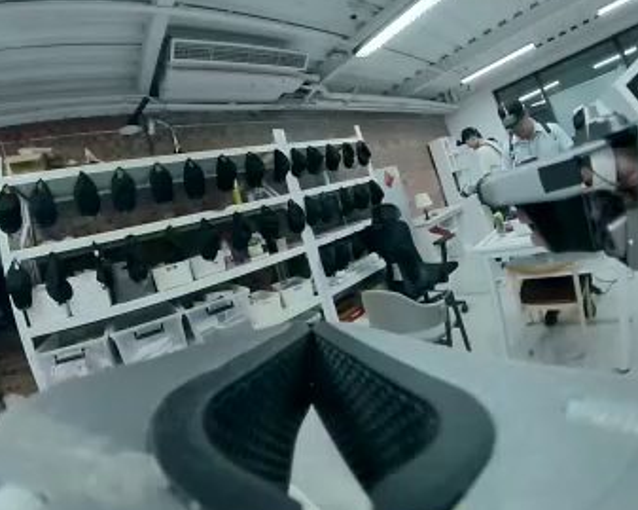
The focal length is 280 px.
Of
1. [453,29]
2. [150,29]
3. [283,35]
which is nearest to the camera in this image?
[150,29]

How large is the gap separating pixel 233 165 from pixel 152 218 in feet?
2.73

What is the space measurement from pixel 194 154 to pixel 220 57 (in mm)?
770

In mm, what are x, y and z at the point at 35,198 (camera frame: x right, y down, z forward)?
(-1465, -199, 1075)

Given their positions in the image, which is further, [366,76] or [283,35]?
[366,76]

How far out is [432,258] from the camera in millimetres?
2939

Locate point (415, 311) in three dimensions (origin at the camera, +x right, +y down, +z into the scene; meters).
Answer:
(0.459, 0.282, 1.384)

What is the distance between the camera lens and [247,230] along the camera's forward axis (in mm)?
1820

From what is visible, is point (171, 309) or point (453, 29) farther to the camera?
point (453, 29)

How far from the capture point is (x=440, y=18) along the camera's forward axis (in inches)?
81.40

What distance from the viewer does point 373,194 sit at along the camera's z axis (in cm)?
250.2

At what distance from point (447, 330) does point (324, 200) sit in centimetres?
128.2

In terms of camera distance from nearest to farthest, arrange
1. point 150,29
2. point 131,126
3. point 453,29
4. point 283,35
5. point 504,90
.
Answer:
point 150,29 < point 131,126 < point 283,35 < point 453,29 < point 504,90

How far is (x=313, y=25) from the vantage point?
1.87 metres

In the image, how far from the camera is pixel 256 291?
248.1 centimetres

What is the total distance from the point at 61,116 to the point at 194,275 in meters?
1.66

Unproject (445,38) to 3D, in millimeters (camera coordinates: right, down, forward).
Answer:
(1523, -2359, 2510)

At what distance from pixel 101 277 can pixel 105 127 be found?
4.398 ft

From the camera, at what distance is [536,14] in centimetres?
202.4

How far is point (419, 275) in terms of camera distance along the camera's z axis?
2.18 metres

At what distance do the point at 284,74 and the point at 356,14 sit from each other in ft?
2.70

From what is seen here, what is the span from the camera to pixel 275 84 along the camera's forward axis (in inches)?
85.52

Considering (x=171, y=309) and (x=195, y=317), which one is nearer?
(x=195, y=317)
